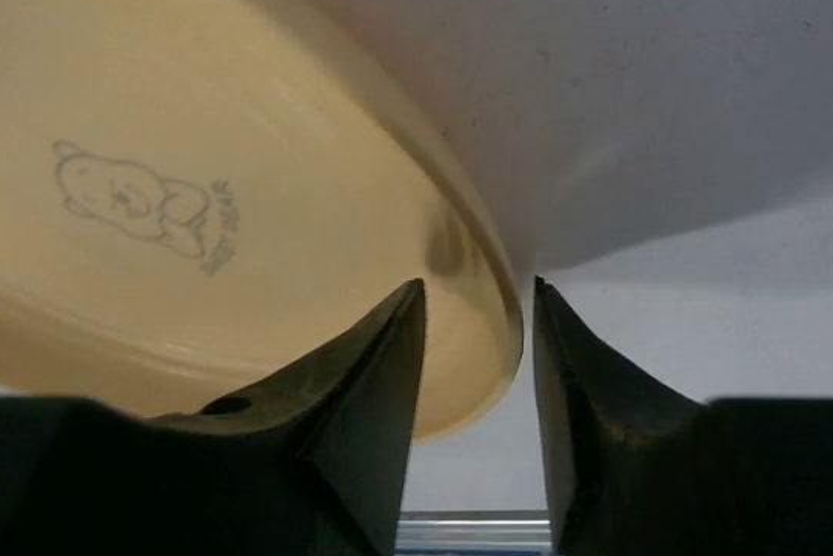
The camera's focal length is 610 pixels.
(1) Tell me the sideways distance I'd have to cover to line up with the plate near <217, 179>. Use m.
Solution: 0.059 m left.
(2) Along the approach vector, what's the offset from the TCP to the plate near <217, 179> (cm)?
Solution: Around 1.4 cm.
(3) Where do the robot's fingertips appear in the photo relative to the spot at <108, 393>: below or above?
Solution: Above.
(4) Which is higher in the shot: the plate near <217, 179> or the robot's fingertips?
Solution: The plate near <217, 179>.
